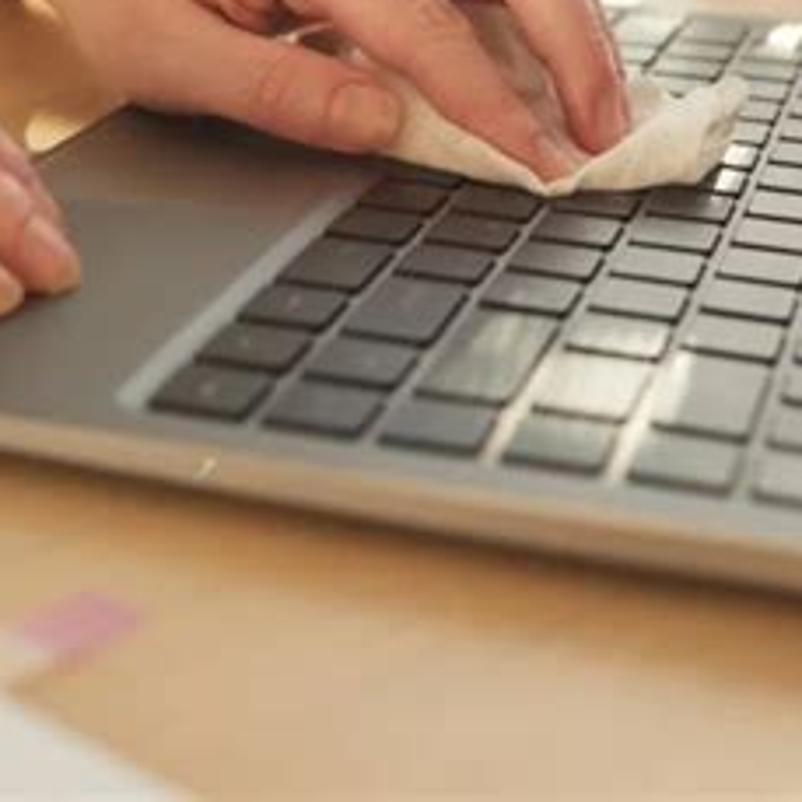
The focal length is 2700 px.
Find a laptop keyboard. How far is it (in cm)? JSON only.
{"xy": [614, 292], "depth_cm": 49.8}
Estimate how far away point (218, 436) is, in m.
0.44
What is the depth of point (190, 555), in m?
0.43
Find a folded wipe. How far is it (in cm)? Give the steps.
Position in the image: (611, 169)
Endpoints: (341, 50), (730, 138)
Apparent size = √((730 − 341)² + (138 − 50)²) = 399 px
True size ≈ 8.3 cm
Depth = focal length × true size ÷ apparent size = 2700 × 8.3 ÷ 399 = 56.2 cm
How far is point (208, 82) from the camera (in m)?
0.59
